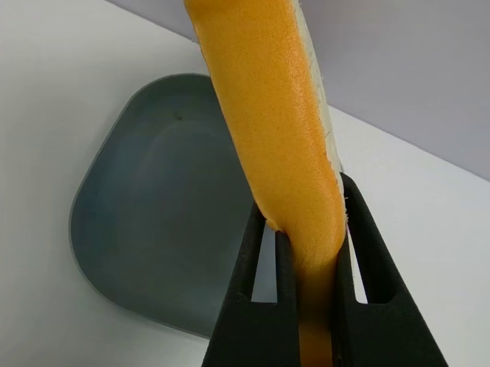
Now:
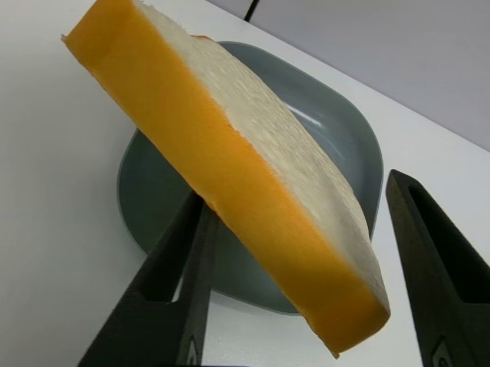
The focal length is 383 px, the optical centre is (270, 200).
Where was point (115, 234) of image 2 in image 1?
[75, 268]
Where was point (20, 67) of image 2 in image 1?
out of view
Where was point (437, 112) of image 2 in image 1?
[410, 133]
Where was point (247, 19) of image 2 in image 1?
hidden
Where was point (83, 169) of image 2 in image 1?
[45, 203]
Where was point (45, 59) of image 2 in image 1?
[8, 95]
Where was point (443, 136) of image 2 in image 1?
[418, 156]
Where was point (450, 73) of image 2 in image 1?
[418, 97]
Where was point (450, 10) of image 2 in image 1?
[409, 37]
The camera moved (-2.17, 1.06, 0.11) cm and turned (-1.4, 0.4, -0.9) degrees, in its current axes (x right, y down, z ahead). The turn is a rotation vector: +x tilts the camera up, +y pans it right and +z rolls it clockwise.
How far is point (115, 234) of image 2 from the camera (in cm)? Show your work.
Match in image 1: (75, 268)
Lens distortion: small
With the camera's turn undone = (75, 268) rotated by (1.4, -0.4, 0.9) degrees = (71, 256)
Shift in x = 71 - 115 = -44 px
Pixels from centre = 71 - 270 = -199 px
Depth = (focal length * move right - pixels from centre * move ahead) / shift = (383 * (-2.17) - (-199) * 0.11) / (-44) = (-831.11 - (-21.89)) / (-44) = -809.22 / (-44) = 18.4 cm
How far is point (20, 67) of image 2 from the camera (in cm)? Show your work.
Match in image 1: out of view, so can't triangulate
Depth by eye ~ 19.1 cm
